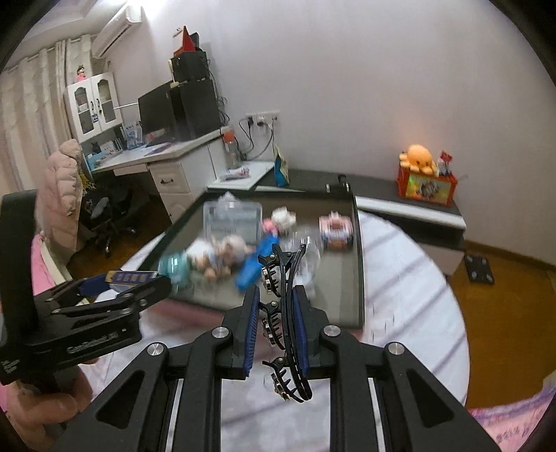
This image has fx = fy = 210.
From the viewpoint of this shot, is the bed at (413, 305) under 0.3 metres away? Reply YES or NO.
YES.
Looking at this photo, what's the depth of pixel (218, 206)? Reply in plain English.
That's 0.31 metres.
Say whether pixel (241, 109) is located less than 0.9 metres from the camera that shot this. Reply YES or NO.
NO.
